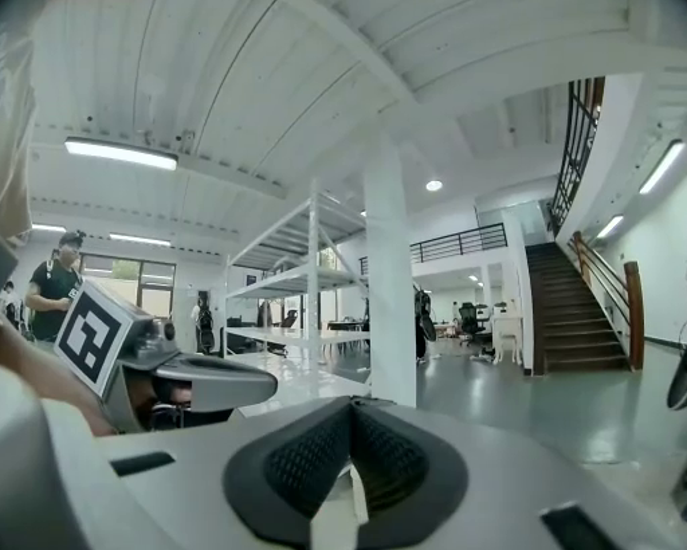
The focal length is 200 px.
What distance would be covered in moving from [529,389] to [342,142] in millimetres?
3211

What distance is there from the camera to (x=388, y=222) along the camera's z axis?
137.1 cm

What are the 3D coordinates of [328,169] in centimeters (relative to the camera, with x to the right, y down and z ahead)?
(-16.3, -109.8, 200.2)

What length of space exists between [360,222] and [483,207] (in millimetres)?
6714

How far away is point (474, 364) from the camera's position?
277.4 centimetres

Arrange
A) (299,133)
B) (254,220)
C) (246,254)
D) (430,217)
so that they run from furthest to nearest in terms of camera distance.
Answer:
(430,217), (254,220), (246,254), (299,133)

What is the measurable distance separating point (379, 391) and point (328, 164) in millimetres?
2135

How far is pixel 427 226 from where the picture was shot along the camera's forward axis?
713.7 centimetres

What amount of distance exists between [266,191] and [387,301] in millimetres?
2155

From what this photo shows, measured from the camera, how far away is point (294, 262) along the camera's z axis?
176.3cm

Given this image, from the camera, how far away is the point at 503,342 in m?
2.759

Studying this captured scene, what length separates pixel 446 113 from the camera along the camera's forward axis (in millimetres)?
1250

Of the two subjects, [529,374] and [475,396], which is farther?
[529,374]

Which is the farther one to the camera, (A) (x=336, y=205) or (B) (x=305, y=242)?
(B) (x=305, y=242)

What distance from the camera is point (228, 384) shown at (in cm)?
14.0

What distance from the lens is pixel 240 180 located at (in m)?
2.235

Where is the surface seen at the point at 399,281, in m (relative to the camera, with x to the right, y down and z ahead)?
(0.364, 0.037, 1.294)

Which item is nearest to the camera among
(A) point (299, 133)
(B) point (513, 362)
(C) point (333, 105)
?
(C) point (333, 105)

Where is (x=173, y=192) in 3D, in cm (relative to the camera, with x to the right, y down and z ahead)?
(-248.5, -125.3, 240.1)

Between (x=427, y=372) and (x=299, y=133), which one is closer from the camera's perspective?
(x=299, y=133)

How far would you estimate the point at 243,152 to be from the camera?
6.447ft

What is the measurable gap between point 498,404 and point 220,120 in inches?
143.16

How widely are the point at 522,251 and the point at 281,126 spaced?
3206 mm
